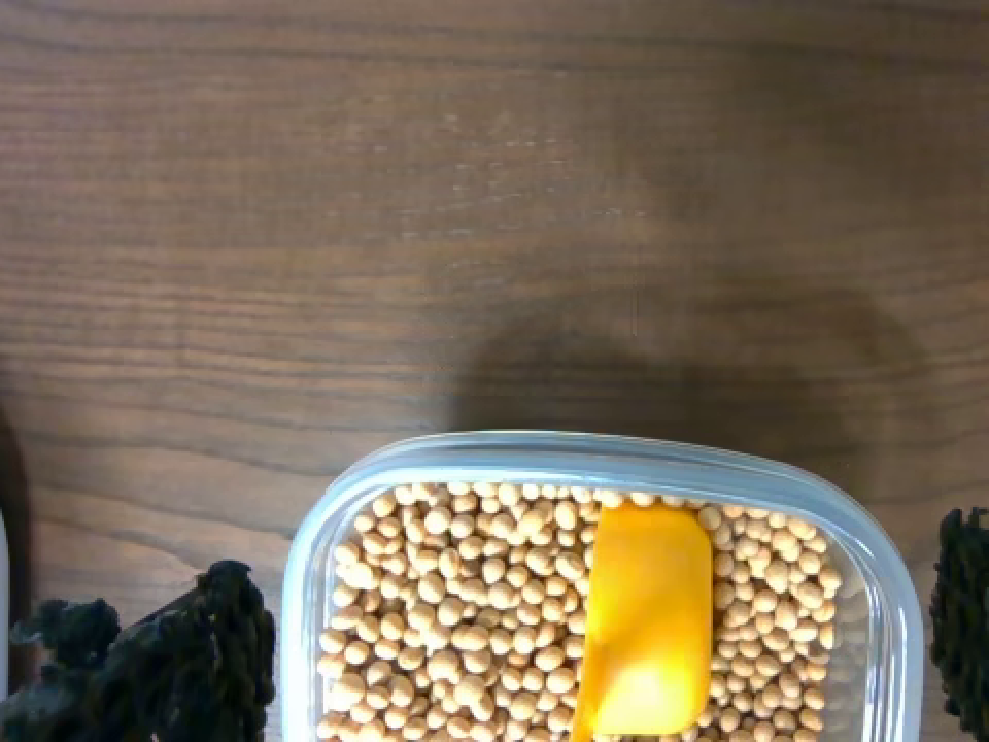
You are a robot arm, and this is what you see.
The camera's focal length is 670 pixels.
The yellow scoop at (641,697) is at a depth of 6.3 inches.
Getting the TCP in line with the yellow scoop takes 0.6 inches right and 2.7 inches down.
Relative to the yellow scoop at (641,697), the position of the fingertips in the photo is higher.
